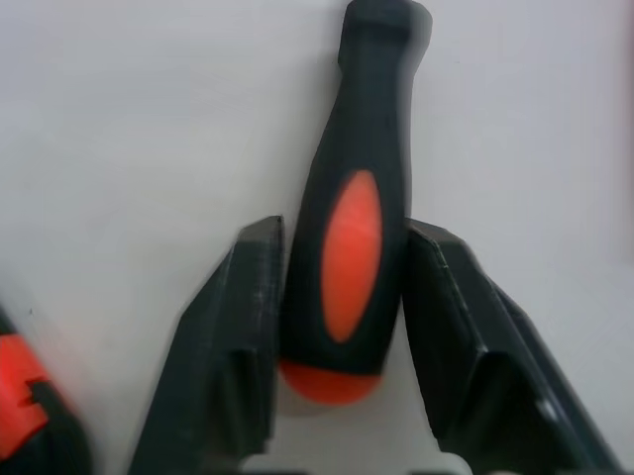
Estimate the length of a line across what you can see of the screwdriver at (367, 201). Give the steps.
True span ≈ 2.3 cm
Endpoints: (304, 192), (408, 208)
Apparent span = √((408 - 304)² + (208 - 192)²) = 105 px
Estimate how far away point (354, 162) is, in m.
0.085
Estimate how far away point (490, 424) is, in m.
0.062
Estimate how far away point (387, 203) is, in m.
0.082
